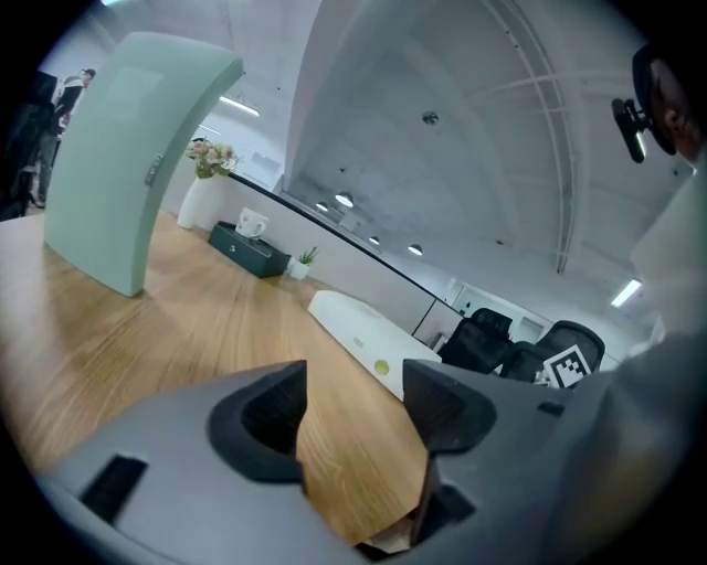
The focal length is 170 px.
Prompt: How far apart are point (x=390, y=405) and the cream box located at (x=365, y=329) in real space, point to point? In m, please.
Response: About 0.15 metres.

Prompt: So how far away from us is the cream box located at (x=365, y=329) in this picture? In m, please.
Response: About 0.33 metres.

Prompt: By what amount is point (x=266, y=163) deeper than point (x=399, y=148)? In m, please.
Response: About 1.08 metres.

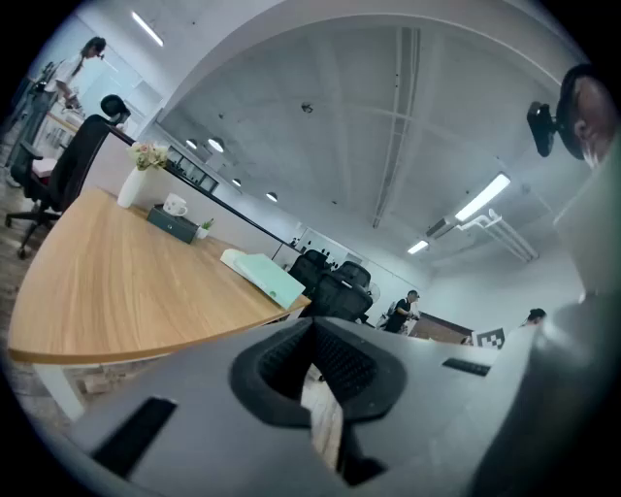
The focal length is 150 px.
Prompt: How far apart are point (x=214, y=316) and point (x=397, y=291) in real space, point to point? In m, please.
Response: About 5.70 metres.

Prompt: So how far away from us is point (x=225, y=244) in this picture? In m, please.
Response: About 1.03 metres.

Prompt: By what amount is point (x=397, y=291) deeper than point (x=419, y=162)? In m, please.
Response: About 2.61 metres.

